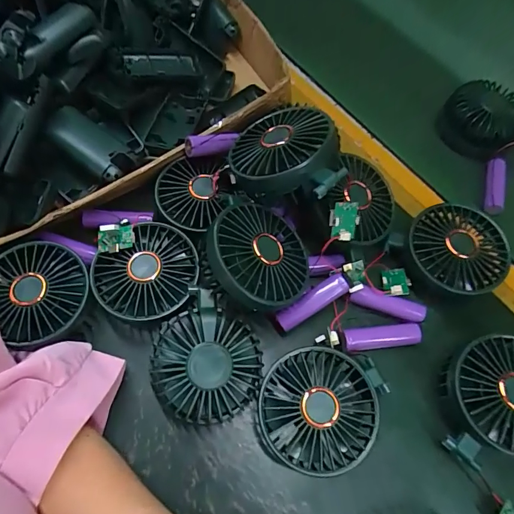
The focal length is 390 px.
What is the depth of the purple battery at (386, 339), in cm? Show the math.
Opposite edges: (342, 340), (422, 333)
Real span: about 6.9 cm
Span in pixels = sqrt((422 - 342)^2 + (340 - 333)^2) = 80 px
Distance from the camera = focal length * real span / span in pixels = 390 * 6.9 / 80 = 33.6 cm
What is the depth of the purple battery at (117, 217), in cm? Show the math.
Opposite edges: (81, 219), (153, 219)
Real span: about 6.9 cm
Span in pixels = 153 - 81 = 72 px
Distance from the camera = focal length * real span / span in pixels = 390 * 6.9 / 72 = 37.4 cm
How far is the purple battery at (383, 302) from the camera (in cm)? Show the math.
Opposite edges: (350, 293), (425, 318)
Real span: about 7.1 cm
Span in pixels = sqrt((425 - 350)^2 + (318 - 293)^2) = 79 px
Distance from the camera = focal length * real span / span in pixels = 390 * 7.1 / 79 = 35.1 cm
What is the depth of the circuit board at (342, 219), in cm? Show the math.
Opposite edges: (344, 201), (344, 241)
Real span: about 3.2 cm
Span in pixels = 241 - 201 = 40 px
Distance from the camera = focal length * real span / span in pixels = 390 * 3.2 / 40 = 31.2 cm
